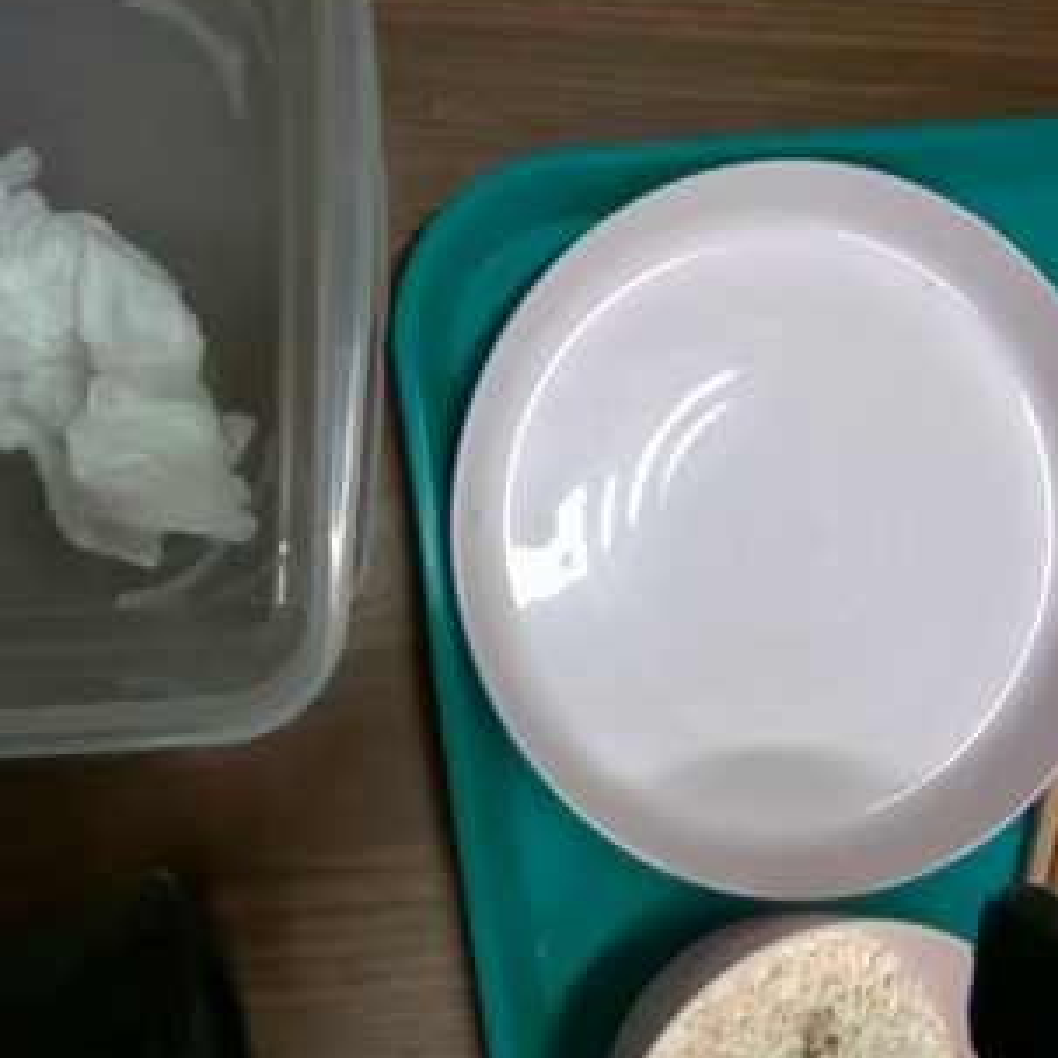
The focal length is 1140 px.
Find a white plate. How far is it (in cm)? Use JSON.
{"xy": [801, 490], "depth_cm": 30.3}
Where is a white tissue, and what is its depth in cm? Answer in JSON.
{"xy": [22, 347], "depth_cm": 22.6}
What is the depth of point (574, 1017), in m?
0.29
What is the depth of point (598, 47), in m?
0.30
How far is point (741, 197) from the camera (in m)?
0.29
